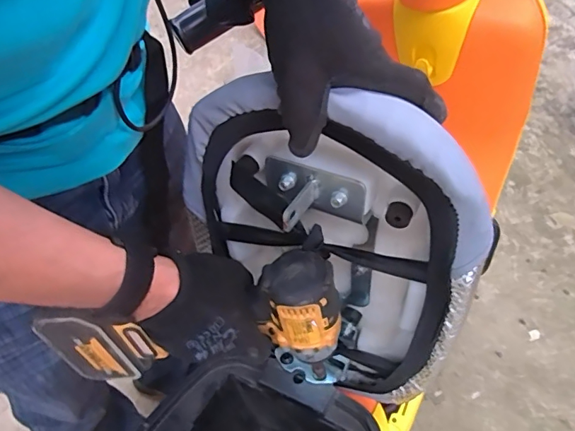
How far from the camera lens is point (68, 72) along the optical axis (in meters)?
0.32

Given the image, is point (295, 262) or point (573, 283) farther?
point (573, 283)

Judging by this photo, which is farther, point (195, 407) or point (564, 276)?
point (564, 276)

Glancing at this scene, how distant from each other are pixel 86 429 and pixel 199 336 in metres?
0.42

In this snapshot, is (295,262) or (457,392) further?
(457,392)

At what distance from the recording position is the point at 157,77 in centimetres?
45.2

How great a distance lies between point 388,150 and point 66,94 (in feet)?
0.74

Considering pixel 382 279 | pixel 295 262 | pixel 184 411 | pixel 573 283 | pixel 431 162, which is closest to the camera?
pixel 431 162

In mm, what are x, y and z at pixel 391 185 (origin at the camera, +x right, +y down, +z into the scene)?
(85, -25, 377)

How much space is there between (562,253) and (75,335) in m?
1.47

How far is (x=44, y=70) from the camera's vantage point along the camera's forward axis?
0.30 meters

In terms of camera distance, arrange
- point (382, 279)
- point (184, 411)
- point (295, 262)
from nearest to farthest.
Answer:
point (295, 262) → point (382, 279) → point (184, 411)

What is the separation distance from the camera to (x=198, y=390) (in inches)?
21.03

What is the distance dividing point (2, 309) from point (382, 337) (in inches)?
15.37

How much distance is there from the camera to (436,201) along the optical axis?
1.046 feet

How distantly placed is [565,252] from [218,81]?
1.49 m

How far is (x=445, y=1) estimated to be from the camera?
0.55m

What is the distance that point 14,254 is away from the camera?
27.8 centimetres

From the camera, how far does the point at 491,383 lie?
1.16 meters

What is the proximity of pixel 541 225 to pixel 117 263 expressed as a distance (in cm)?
153.3

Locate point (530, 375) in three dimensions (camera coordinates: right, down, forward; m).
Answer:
(0.618, 0.408, 1.171)

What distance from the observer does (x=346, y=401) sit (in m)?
0.51

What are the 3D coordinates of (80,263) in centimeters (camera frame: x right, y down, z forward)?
(-13.7, 3.2, 30.4)
